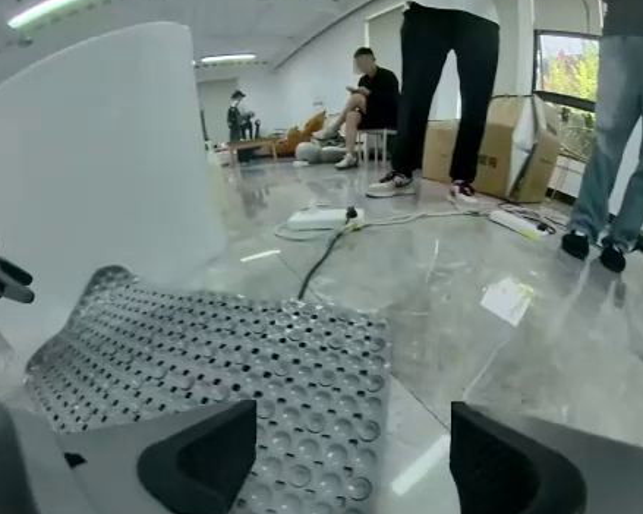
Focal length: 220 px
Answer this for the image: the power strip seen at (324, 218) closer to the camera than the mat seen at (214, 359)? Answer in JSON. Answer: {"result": false}
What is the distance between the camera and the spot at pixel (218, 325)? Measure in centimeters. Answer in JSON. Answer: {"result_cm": 32.6}
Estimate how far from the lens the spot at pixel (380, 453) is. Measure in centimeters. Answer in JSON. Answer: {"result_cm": 15.2}
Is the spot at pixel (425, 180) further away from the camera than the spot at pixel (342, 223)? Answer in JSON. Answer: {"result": true}
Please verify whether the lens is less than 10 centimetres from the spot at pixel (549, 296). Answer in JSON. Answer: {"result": false}
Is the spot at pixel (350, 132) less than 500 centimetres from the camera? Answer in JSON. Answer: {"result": true}
